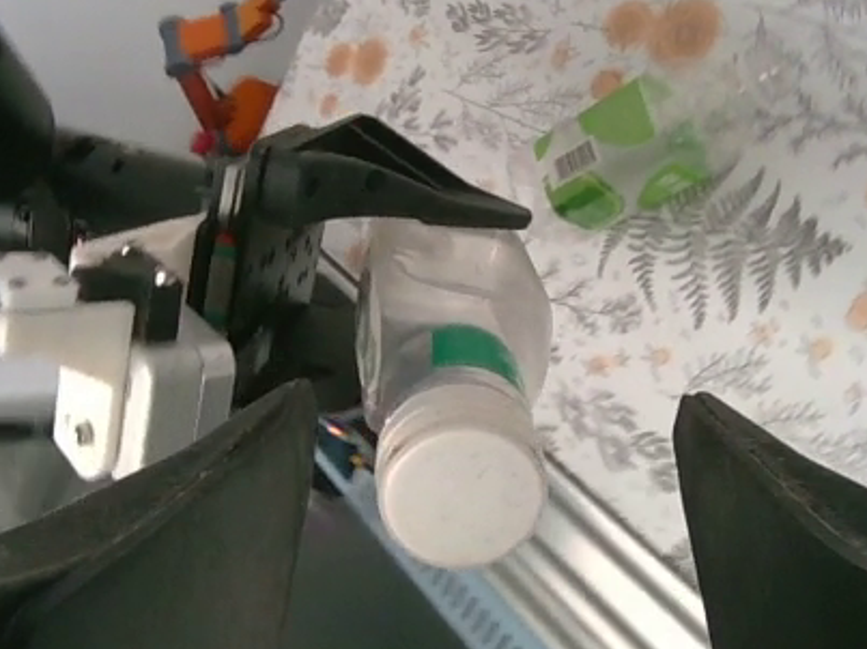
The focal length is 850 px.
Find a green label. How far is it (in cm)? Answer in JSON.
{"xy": [459, 342], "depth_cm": 23.0}
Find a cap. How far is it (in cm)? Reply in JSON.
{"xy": [459, 460], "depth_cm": 18.9}
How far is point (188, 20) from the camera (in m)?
0.740
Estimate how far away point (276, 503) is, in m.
0.121
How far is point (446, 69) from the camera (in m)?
0.618
